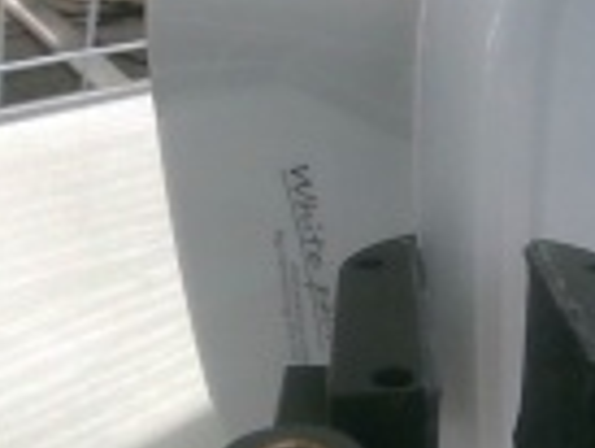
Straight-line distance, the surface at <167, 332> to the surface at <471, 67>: 15.3 in.
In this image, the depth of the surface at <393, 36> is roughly 5.3 in.
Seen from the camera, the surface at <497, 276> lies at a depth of 4.7 in.
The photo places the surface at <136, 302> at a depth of 19.6 in.
